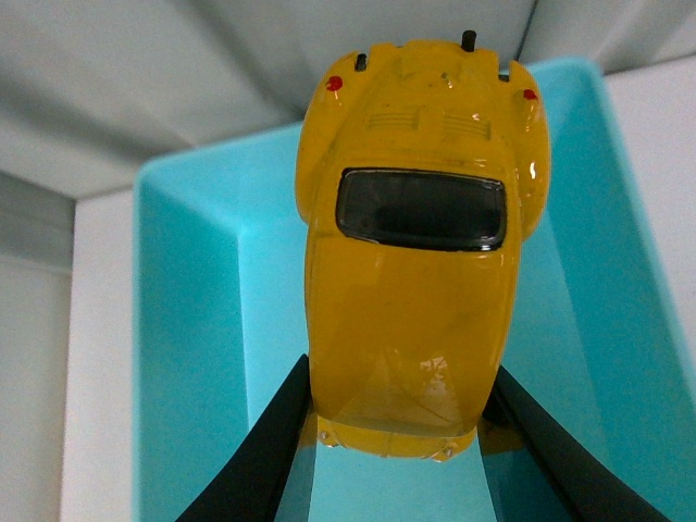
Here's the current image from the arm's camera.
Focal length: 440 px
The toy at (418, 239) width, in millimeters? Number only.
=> 34
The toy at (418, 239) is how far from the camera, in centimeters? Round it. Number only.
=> 7
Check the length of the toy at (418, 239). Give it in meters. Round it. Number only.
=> 0.08
